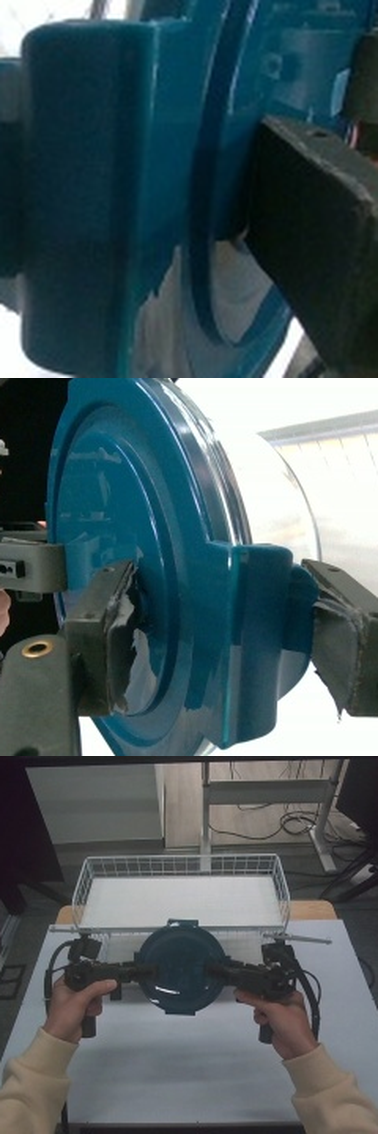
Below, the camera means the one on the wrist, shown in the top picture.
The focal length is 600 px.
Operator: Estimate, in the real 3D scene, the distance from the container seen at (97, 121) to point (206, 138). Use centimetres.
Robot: 2.4 centimetres
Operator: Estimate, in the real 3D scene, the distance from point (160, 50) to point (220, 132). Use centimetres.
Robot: 2.4 centimetres
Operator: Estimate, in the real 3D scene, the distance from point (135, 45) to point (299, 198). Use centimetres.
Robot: 3.9 centimetres
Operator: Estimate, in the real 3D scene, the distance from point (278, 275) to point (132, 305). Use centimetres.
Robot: 3.1 centimetres
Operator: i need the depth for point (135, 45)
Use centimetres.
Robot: 8.0 centimetres
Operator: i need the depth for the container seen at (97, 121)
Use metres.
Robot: 0.083 metres
